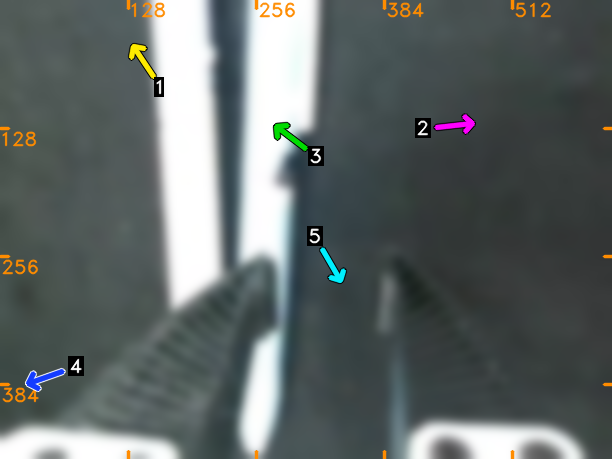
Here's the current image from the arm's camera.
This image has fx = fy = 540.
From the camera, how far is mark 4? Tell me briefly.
I'd estimate 6.3 in.

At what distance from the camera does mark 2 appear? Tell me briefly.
Maybe 5.2 in.

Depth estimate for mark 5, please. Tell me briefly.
5.7 in from the camera.

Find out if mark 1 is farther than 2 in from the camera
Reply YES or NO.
YES.

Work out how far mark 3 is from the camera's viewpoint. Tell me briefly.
About 5.3 in.

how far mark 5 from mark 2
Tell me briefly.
Around 2.1 in, point to point.

